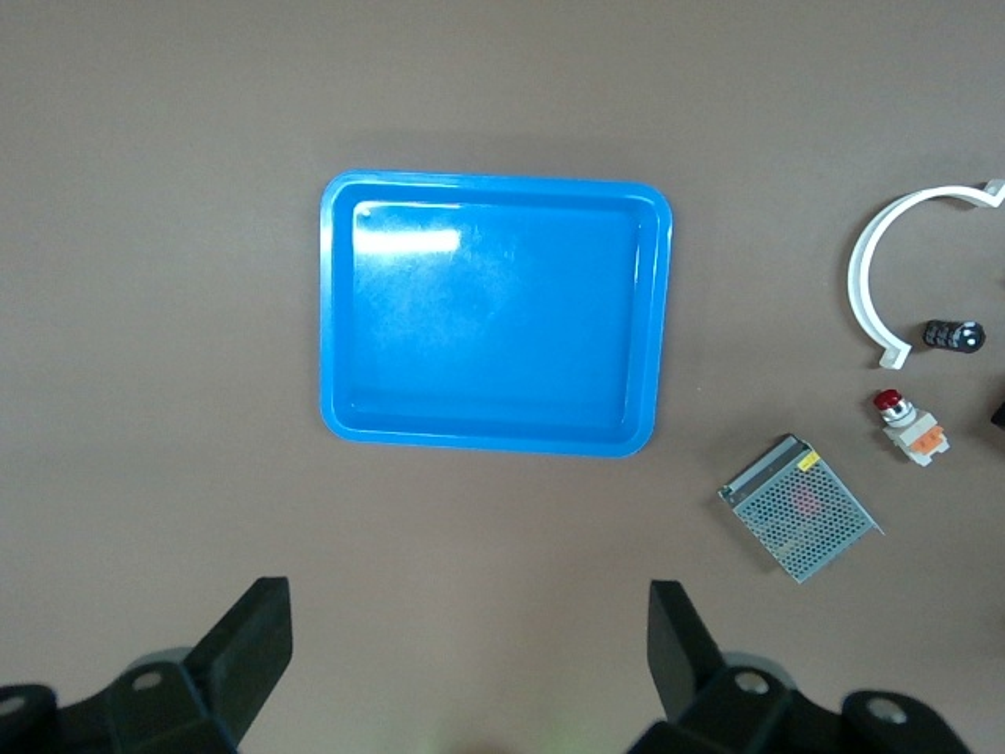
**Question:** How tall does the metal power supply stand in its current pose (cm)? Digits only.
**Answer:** 3.9

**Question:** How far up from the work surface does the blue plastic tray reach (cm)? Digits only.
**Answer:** 3.0

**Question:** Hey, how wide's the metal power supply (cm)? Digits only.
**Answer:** 12.4

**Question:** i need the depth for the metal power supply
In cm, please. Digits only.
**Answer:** 60.9

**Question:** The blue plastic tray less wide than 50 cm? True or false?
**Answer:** true

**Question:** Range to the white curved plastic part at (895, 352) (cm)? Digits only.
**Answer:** 59.5

